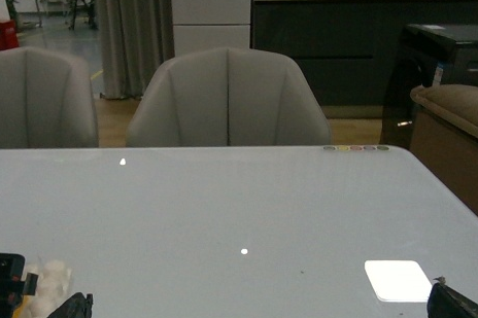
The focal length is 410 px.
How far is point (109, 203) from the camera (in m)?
0.689
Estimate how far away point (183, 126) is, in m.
0.979
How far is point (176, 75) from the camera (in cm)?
96.4
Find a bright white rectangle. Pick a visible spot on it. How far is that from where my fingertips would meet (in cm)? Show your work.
Where the fingertips would meet: pixel (240, 297), depth: about 10.0 cm
Bright white rectangle: pixel (397, 280), depth: about 50.7 cm
Forward = object depth - fingertip depth = 50.7 - 10.0 = 40.7 cm
Right of the fingertips: about 22.6 cm
Down from the fingertips: about 7.1 cm
Total distance = sqrt(forward^2 + right^2 + down^2) = sqrt(40.7^2 + 22.6^2 + 7.1^2) = 47.1 cm
